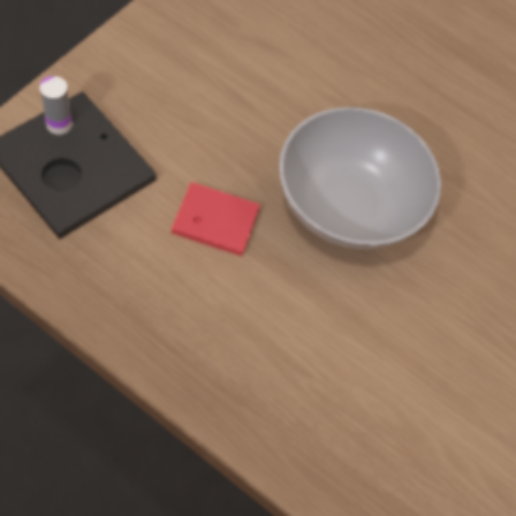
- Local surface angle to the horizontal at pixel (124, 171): 0°
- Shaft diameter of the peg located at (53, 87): 2 centimetres
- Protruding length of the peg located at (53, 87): 5 centimetres
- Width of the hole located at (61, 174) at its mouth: 4 centimetres
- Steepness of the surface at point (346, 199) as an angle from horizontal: 0°
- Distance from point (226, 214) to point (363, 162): 15 centimetres
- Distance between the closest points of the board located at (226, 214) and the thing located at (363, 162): 3 centimetres
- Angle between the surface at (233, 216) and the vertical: 90°
